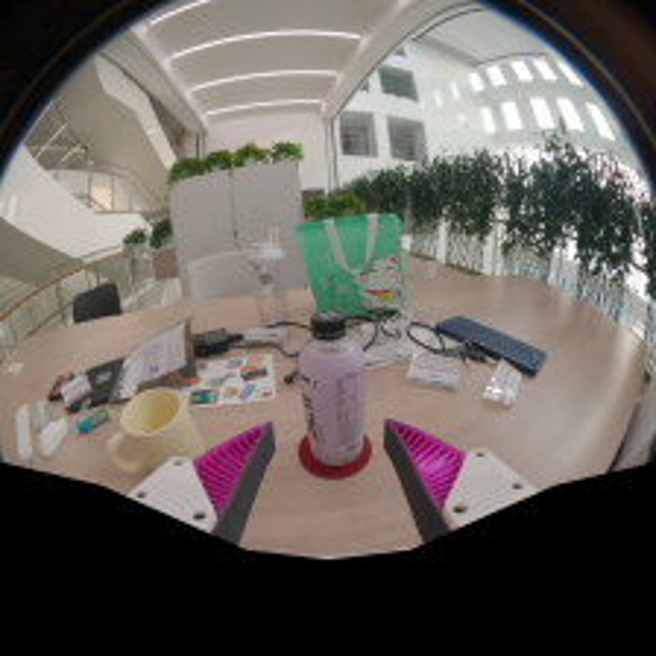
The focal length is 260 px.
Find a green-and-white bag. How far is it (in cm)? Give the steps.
Location: (352, 259)
Edges: (306, 269), (402, 262)
Size in pixels = √((402 − 306)² + (269 − 262)²) = 96 px
Real size ≈ 24.6 cm
Depth = focal length × real size / size in pixels = 260 × 24.6 / 96 = 66.6 cm
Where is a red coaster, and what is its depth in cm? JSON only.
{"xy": [335, 470], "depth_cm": 25.9}
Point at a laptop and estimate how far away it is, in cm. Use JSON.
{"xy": [142, 364], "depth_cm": 45.7}
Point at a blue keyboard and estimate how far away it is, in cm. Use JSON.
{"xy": [490, 344], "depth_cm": 47.4}
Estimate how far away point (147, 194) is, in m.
4.450
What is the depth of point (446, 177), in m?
2.444
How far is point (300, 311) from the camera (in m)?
0.749
